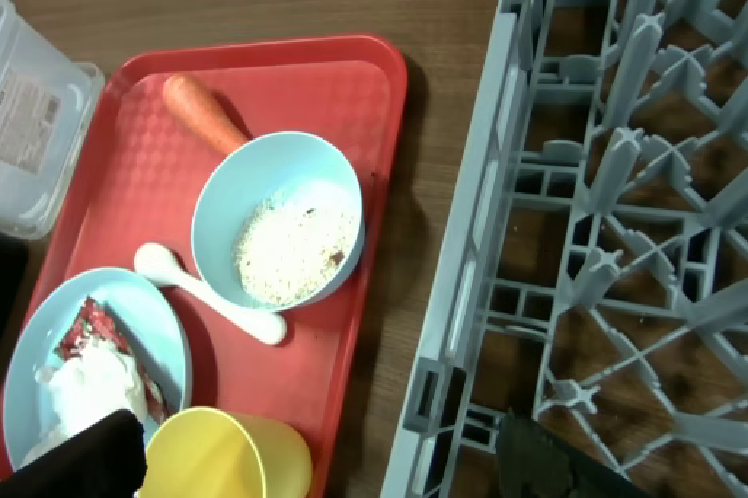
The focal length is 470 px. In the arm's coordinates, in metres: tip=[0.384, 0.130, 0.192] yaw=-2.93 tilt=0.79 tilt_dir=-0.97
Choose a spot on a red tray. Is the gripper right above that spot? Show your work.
Red tray: at (320, 86)
Going straight down, the gripper lands at: (410, 418)
Gap right in the image ≈ -0.075 m
Gap up in the image ≈ 0.240 m
Image right, in the arm's axes = (cos(yaw), sin(yaw)) = (cos(-2.93), sin(-2.93)) = (-0.978, -0.210)
Image up, in the arm's axes = (-sin(yaw), cos(yaw)) = (0.210, -0.978)
Move = gap right × image right + gap up × image up = -0.075 × (-0.978, -0.210) + 0.240 × (0.210, -0.978) = (0.124, -0.219) m
Target = tip + move = (0.384, 0.130) + (0.124, -0.219) = (0.508, -0.089) m
Length of the move = √(0.124² + (-0.219)²) = 0.252 m
Lined up (within 0.02 m)? 0.252 ≥ 0.02, so no
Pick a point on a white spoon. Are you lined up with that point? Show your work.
White spoon: at (259, 322)
Going straight down, the gripper lands at: (410, 418)
Gap right in the image ≈ -0.115 m
Gap up in the image ≈ 0.057 m
Image right, in the arm's axes = (cos(yaw), sin(yaw)) = (cos(-2.93), sin(-2.93)) = (-0.978, -0.210)
Image up, in the arm's axes = (-sin(yaw), cos(yaw)) = (0.210, -0.978)
Move = gap right × image right + gap up × image up = -0.115 × (-0.978, -0.210) + 0.057 × (0.210, -0.978) = (0.124, -0.032) m
Target = tip + move = (0.384, 0.130) + (0.124, -0.032) = (0.508, 0.098) m
Length of the move = √(0.124² + (-0.032)²) = 0.128 m
Lined up (within 0.02 m)? 0.128 ≥ 0.02, so no
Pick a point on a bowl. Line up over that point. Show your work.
Bowl: at (288, 166)
Going straight down, the gripper lands at: (410, 418)
Gap right in the image ≈ -0.091 m
Gap up in the image ≈ 0.164 m
Image right, in the arm's axes = (cos(yaw), sin(yaw)) = (cos(-2.93), sin(-2.93)) = (-0.978, -0.210)
Image up, in the arm's axes = (-sin(yaw), cos(yaw)) = (0.210, -0.978)
Move = gap right × image right + gap up × image up = -0.091 × (-0.978, -0.210) + 0.164 × (0.210, -0.978) = (0.123, -0.141) m
Target = tip + move = (0.384, 0.130) + (0.123, -0.141) = (0.507, -0.011) m
Length of the move = √(0.123² + (-0.141)²) = 0.187 m
Already lined up (within 0.02 m)? 0.187 ≥ 0.02, so no
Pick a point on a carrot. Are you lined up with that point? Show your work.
Carrot: at (192, 104)
Going straight down, the gripper lands at: (410, 418)
Gap right in the image ≈ -0.172 m
Gap up in the image ≈ 0.229 m
Image right, in the arm's axes = (cos(yaw), sin(yaw)) = (cos(-2.93), sin(-2.93)) = (-0.978, -0.210)
Image up, in the arm's axes = (-sin(yaw), cos(yaw)) = (0.210, -0.978)
Move = gap right × image right + gap up × image up = -0.172 × (-0.978, -0.210) + 0.229 × (0.210, -0.978) = (0.216, -0.188) m
Target = tip + move = (0.384, 0.130) + (0.216, -0.188) = (0.600, -0.058) m
Length of the move = √(0.216² + (-0.188)²) = 0.286 m
Lined up (within 0.02 m)? 0.286 ≥ 0.02, so no
